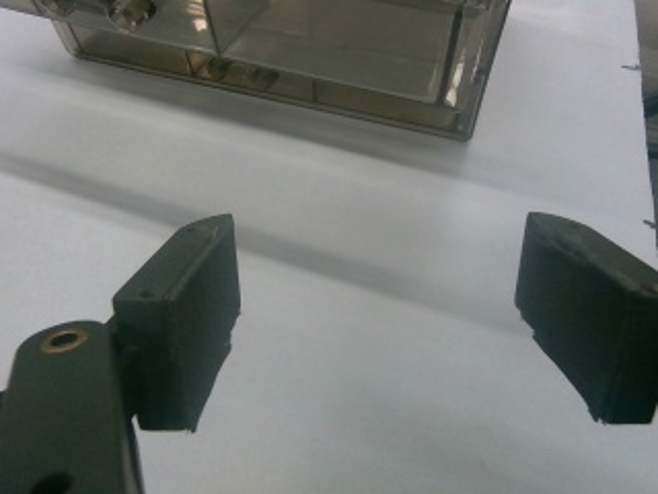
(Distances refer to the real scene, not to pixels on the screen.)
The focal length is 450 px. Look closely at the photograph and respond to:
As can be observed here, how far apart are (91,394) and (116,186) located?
17.2cm

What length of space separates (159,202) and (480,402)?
15.6 cm

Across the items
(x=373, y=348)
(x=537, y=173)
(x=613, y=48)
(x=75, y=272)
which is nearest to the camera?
(x=373, y=348)

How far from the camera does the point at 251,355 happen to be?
0.161 meters

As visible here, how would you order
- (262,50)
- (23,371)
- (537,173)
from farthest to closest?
(537,173), (262,50), (23,371)

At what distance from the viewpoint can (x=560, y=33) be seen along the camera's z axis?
279mm

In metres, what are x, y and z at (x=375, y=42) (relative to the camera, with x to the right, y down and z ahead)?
(0.013, -0.056, 0.122)

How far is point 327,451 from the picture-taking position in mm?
141

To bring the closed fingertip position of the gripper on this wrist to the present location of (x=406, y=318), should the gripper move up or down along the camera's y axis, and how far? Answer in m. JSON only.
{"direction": "down", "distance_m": 0.020}

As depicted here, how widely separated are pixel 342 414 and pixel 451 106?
0.103m

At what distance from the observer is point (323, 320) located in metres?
0.168

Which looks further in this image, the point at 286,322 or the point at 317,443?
the point at 286,322

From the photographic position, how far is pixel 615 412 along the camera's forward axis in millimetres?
75

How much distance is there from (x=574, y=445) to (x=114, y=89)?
0.273 metres

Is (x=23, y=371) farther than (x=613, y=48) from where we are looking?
No

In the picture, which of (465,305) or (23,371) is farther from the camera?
(465,305)

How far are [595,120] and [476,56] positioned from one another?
0.152 meters

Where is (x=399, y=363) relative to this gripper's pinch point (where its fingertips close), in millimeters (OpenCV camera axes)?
(12, 35, 46)

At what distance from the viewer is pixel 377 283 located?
0.177 m

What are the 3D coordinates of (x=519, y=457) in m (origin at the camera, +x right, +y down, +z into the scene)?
(0.060, 0.067, 0.139)

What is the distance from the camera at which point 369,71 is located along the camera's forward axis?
0.130m

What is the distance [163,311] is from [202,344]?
1.4 centimetres

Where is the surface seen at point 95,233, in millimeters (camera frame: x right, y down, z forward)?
(-99, -6, 194)

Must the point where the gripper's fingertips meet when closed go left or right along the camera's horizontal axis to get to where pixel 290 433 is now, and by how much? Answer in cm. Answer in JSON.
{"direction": "left", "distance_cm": 2.6}

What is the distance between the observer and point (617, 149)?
0.217 m

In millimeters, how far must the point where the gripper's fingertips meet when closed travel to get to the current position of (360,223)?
84

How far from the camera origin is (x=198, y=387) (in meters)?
0.079
